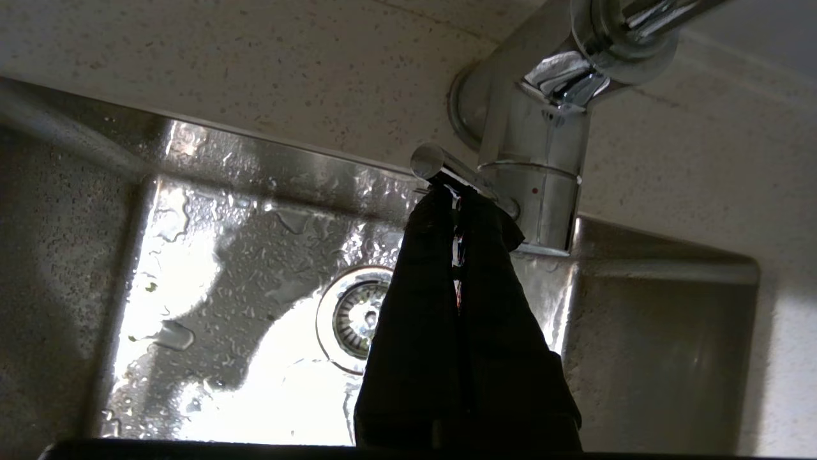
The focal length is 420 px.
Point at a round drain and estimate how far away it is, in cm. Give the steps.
Location: (355, 292)
Endpoints: (333, 363), (361, 268)
Size in pixels = √((361 - 333)² + (363 - 268)²) = 99 px
Actual size ≈ 10.1 cm
Distance = focal length · actual size / size in pixels = 420 · 10.1 / 99 = 42.8 cm
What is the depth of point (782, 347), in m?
0.310
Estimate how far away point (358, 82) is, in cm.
22.7
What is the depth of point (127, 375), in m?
0.377
